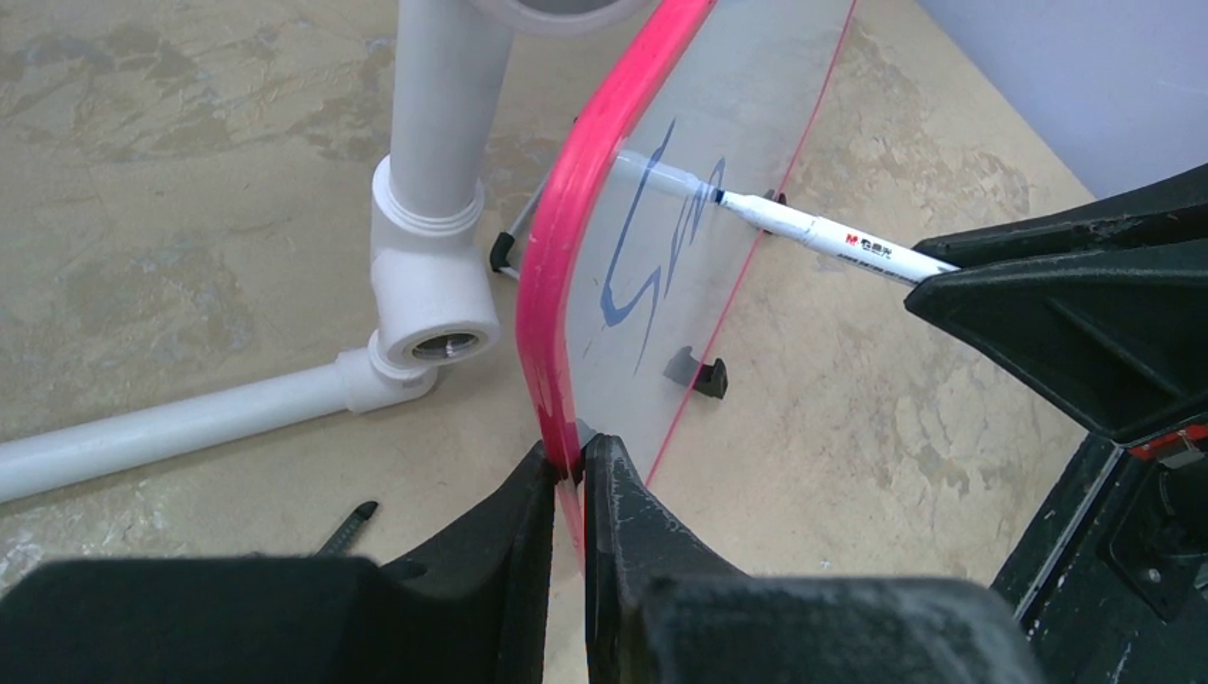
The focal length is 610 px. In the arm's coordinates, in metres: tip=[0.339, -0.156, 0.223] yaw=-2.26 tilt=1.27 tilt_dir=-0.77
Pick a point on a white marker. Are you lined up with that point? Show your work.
White marker: at (882, 257)
Spot straight below the gripper: (580, 447)
Error right in the picture ≈ 0.086 m
Error up in the picture ≈ 0.059 m
Picture right, in the arm's axes = (cos(yaw), sin(yaw)) = (cos(-2.26), sin(-2.26)) = (-0.636, -0.772)
Picture up, in the arm's axes = (-sin(yaw), cos(yaw)) = (0.772, -0.636)
Move = error right · picture right + error up · picture up = 0.086 · (-0.636, -0.772) + 0.059 · (0.772, -0.636) = (-0.009, -0.104) m
Target = tip + move = (0.339, -0.156) + (-0.009, -0.104) = (0.330, -0.260) m
Length of the move = √((-0.009)² + (-0.104)²) = 0.104 m
Lined up (within 0.02 m)? 0.104 ≥ 0.02, so no
